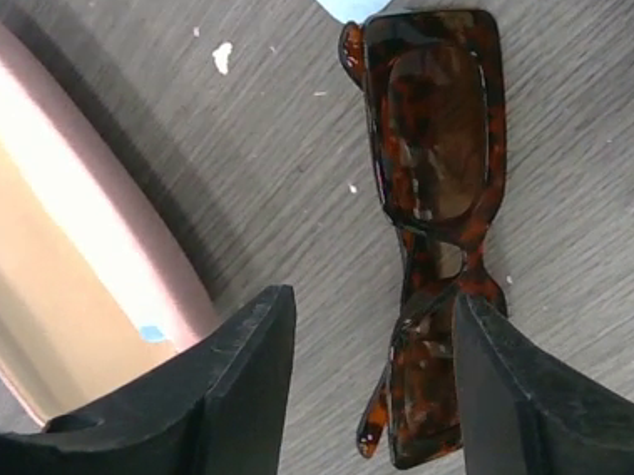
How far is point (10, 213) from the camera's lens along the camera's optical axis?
266mm

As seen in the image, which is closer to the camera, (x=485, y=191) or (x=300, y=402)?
(x=485, y=191)

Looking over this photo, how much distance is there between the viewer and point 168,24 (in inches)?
9.10

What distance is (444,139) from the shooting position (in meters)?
0.18

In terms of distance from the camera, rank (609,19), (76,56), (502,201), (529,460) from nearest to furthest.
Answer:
(529,460), (609,19), (502,201), (76,56)

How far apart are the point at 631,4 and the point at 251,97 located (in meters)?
0.12

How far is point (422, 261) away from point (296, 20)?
0.09 meters

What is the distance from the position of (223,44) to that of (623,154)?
134 mm

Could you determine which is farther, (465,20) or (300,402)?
(300,402)

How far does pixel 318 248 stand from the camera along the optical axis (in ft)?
0.77

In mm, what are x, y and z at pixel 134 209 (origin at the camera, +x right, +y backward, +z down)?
(-58, -216, -9)

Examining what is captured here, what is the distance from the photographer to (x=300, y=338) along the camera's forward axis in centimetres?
25.3

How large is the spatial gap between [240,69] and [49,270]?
0.368 ft

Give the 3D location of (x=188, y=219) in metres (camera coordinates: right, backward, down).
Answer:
(-0.049, -0.256, -0.007)

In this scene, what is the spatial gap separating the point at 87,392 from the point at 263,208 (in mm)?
97

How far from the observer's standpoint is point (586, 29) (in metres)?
0.17

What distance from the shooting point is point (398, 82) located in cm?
17.5

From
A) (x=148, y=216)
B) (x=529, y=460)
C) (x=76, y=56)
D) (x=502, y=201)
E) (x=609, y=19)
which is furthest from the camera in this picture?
(x=76, y=56)

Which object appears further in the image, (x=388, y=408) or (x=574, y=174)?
(x=388, y=408)

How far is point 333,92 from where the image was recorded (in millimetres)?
214

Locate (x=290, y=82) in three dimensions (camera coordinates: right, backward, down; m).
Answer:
(-0.009, -0.219, -0.051)

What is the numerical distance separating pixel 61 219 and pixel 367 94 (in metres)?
0.15

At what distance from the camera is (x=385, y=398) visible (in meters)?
0.21
